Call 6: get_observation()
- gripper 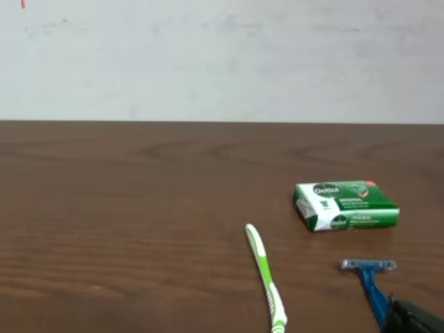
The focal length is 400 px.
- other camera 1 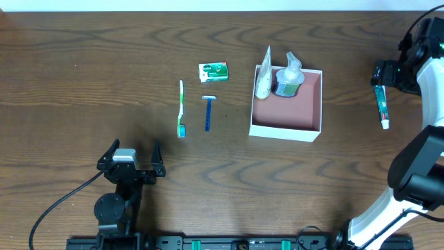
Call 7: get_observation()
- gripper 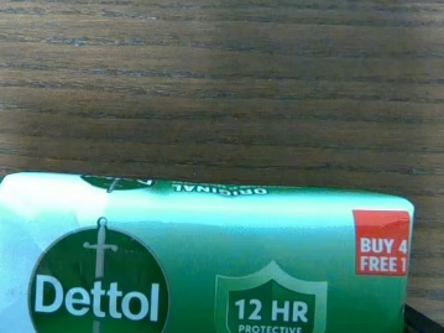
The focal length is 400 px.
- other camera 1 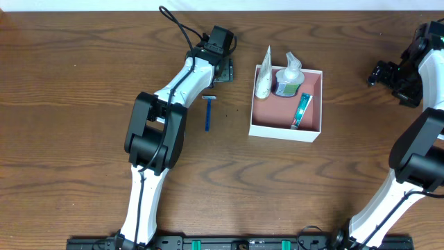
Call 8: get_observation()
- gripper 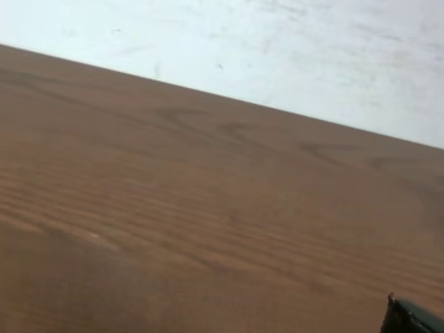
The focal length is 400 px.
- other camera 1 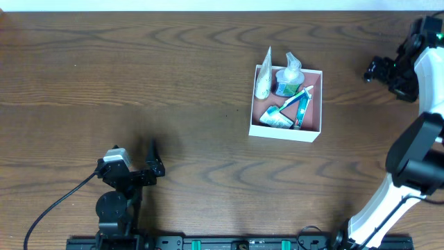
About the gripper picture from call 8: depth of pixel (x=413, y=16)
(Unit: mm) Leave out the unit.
553

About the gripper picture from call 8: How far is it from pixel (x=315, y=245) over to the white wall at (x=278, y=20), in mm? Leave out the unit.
319

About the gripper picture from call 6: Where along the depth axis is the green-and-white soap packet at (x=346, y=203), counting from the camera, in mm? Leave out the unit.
399

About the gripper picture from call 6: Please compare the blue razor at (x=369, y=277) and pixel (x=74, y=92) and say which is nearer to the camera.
blue razor at (x=369, y=277)

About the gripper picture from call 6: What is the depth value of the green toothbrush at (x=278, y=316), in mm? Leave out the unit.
295

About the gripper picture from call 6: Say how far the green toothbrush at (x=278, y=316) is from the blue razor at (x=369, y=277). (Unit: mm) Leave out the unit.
94

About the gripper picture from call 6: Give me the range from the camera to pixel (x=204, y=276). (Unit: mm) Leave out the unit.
335

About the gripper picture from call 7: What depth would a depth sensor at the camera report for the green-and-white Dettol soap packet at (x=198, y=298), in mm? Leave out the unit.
76

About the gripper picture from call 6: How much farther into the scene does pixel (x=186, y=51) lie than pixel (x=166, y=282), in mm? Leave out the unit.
238

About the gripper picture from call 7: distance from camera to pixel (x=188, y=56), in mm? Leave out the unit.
107

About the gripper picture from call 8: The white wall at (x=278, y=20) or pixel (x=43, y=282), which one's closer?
pixel (x=43, y=282)

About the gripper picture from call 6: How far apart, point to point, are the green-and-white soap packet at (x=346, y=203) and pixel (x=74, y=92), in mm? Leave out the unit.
405

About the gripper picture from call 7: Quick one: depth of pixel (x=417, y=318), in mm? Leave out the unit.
81

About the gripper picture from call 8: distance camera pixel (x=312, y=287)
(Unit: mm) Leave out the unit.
338

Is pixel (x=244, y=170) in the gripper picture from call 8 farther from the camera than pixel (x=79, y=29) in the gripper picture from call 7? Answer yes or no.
yes

